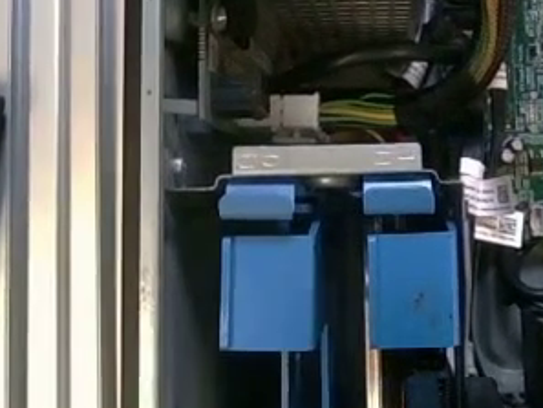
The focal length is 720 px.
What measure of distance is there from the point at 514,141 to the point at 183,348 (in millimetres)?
168

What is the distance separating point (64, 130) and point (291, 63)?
13.1 centimetres

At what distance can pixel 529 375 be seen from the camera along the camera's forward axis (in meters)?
0.238

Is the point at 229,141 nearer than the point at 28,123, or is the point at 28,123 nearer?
the point at 229,141

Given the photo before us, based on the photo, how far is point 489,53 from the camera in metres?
0.222

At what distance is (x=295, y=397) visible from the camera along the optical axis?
0.196 m

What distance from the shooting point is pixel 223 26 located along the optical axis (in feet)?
0.631

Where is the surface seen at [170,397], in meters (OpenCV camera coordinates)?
(-0.021, 0.042, 0.168)

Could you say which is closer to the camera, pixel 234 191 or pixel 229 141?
pixel 234 191

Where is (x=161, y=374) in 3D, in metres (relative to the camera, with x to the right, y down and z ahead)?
(-0.022, 0.035, 0.159)

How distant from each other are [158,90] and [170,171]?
0.059ft

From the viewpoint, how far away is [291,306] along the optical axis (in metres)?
0.168

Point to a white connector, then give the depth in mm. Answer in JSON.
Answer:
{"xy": [295, 116], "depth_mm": 221}

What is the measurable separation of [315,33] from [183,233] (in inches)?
4.79

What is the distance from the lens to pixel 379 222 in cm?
16.9

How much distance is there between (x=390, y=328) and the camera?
0.166 metres

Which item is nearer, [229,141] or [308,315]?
[308,315]

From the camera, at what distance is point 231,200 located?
16.8cm
